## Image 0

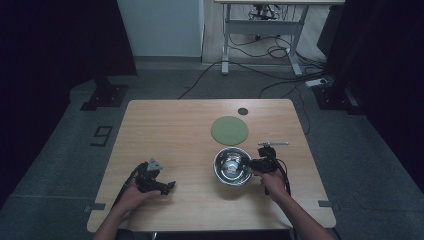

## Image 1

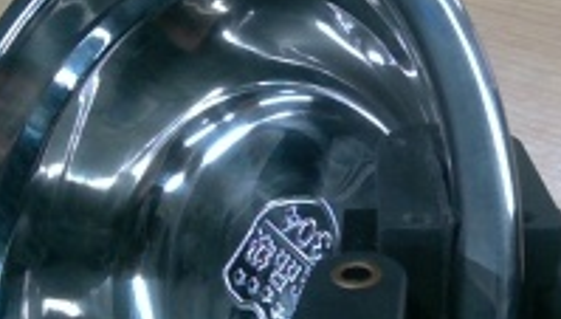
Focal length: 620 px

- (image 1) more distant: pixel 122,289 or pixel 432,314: Pixel 122,289.
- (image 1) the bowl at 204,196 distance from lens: 15 centimeters.
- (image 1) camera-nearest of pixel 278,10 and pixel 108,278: Pixel 278,10.
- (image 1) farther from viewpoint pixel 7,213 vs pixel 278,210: Pixel 7,213.
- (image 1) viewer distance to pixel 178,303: 15 centimeters.
